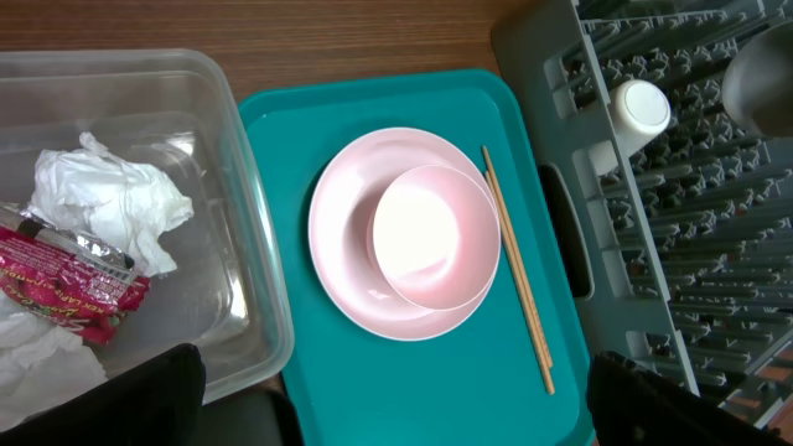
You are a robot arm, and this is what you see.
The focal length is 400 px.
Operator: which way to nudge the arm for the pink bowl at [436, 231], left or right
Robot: right
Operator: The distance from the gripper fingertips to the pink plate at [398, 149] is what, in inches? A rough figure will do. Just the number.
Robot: 11
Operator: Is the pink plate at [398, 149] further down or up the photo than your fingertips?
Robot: up
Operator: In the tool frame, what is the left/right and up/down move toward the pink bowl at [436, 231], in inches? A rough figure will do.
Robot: 1 right; 4 down
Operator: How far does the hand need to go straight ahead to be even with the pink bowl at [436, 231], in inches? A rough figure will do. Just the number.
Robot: 10
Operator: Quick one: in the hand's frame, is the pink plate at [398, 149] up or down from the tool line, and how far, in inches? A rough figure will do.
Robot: 1 down
